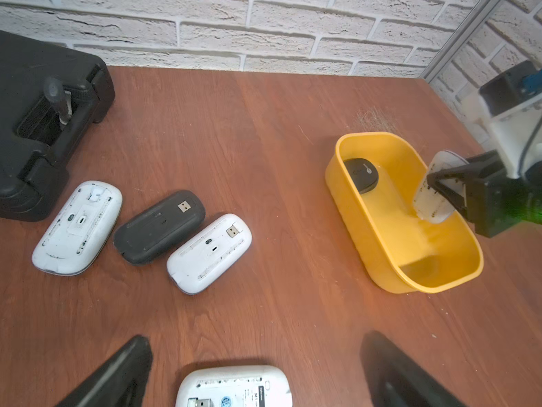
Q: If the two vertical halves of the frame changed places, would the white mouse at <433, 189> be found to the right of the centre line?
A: no
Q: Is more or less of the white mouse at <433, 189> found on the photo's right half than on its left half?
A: more
